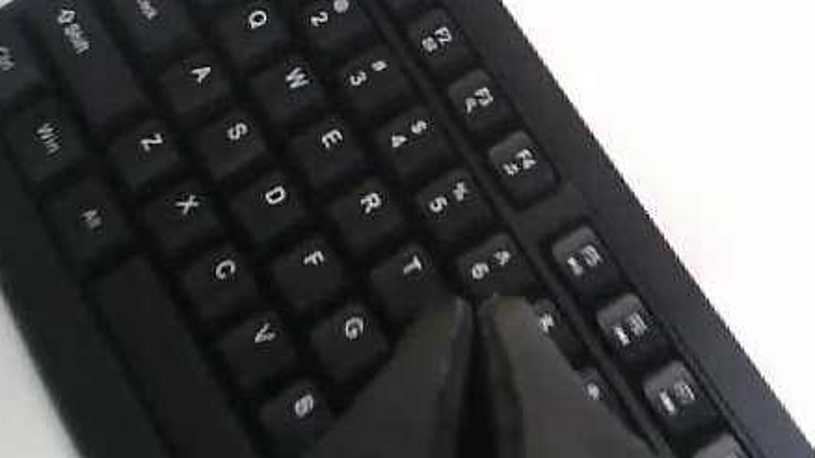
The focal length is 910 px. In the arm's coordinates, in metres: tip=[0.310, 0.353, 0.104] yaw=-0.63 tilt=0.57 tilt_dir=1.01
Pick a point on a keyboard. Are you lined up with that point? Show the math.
Keyboard: at (240, 153)
Where the gripper would land: (478, 385)
Gap right in the picture ≈ -0.058 m
Gap up in the picture ≈ 0.054 m
Picture right, in the arm's axes = (cos(yaw), sin(yaw)) = (cos(-0.63), sin(-0.63)) = (0.808, -0.589)
Picture up, in the arm's axes = (-sin(yaw), cos(yaw)) = (0.589, 0.808)
Move = gap right * picture right + gap up * picture up = -0.058 * (0.808, -0.589) + 0.054 * (0.589, 0.808) = (-0.015, 0.078) m
Goal = tip + move = (0.310, 0.353) + (-0.015, 0.078) = (0.295, 0.431) m
Distance to move = sqrt((-0.015)^2 + 0.078^2) = 0.079 m
Lined up (within 0.02 m)? 0.079 >= 0.02, so no
